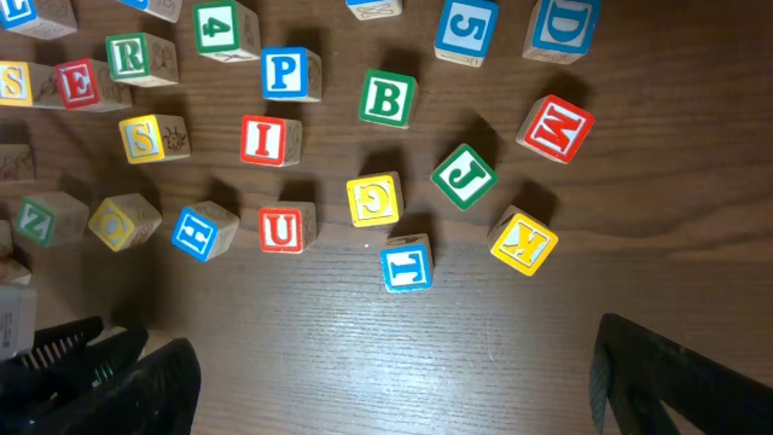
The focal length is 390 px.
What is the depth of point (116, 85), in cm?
28.2
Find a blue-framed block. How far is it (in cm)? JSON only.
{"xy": [468, 19], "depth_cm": 21.9}
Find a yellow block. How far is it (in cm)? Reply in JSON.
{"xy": [524, 243], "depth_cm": 23.8}
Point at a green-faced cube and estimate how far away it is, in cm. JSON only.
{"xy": [463, 175], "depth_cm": 23.7}
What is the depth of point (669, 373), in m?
0.070
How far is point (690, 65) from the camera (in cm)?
23.2
